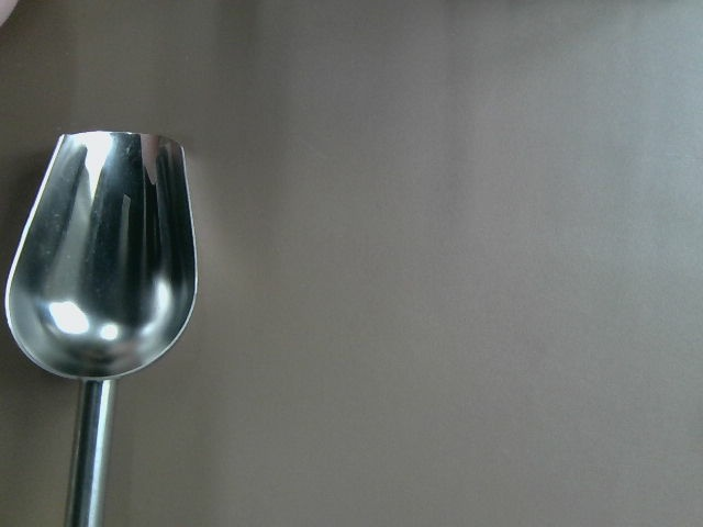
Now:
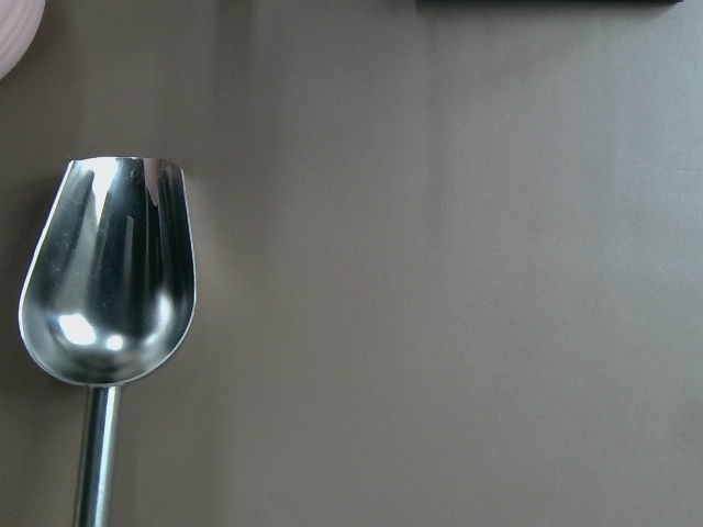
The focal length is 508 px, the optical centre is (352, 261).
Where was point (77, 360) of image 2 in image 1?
[69, 351]
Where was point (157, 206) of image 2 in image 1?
[155, 186]
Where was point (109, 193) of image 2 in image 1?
[103, 171]
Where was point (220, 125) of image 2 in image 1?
[223, 100]
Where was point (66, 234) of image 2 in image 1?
[56, 214]
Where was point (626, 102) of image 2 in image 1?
[655, 85]
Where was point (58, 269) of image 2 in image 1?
[48, 252]
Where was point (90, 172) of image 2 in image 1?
[83, 148]
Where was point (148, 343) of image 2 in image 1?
[146, 332]
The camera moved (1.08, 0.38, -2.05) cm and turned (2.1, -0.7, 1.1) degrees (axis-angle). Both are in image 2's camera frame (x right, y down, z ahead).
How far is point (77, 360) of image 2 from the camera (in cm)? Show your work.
Match in image 1: (69, 351)
Lens distortion: small
Corrected for the turn = (69, 351) rotated by (-2.1, 0.7, -1.1) degrees = (77, 375)
Disparity in y = 375 - 360 = 15 px
Pixels from centre = 375 - 261 = 114 px
Depth = (focal length * move down - pixels from centre * move ahead) / disparity = (508 * 0.38 - 114 * (-2.05)) / 15 = (193.04 - (-233.7)) / 15 = 426.74 / 15 = 28.4 cm
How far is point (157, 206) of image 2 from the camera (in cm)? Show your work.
Match in image 1: (155, 186)
Lens distortion: small
Corrected for the turn = (155, 186) rotated by (-2.1, 0.7, -1.1) degrees = (162, 209)
Disparity in x = 162 - 157 = 5 px, too small to triangulate
Depth: about 32.2 cm
